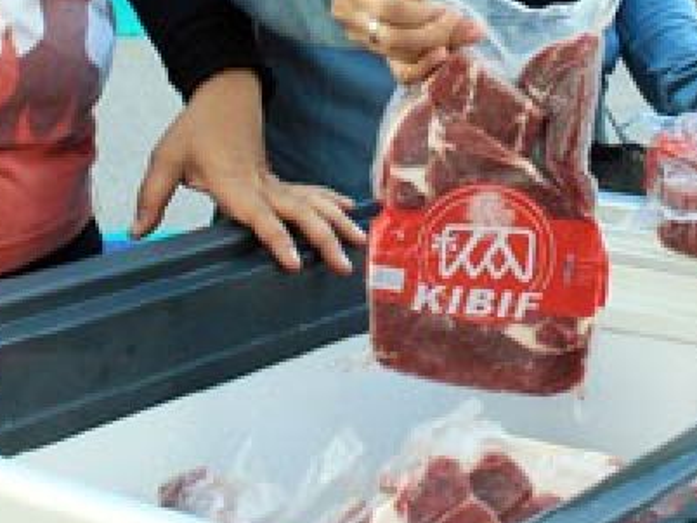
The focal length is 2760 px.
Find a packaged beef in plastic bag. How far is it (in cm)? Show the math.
Position in the image: (493, 205)
Edge pixels: (463, 385), (526, 6)
Size in the image = √((526 - 463)² + (385 - 6)²) = 384 px
True size ≈ 28.0 cm
Depth = focal length × true size / size in the image = 2760 × 28.0 / 384 = 201.2 cm
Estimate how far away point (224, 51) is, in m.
2.40
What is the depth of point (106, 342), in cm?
204.4
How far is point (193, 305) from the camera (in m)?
2.13
